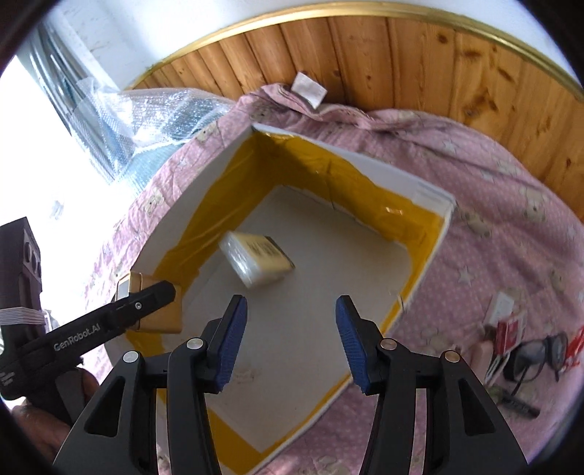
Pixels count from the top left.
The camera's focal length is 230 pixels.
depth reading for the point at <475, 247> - 21.1 cm
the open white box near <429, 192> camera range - 14.4 cm
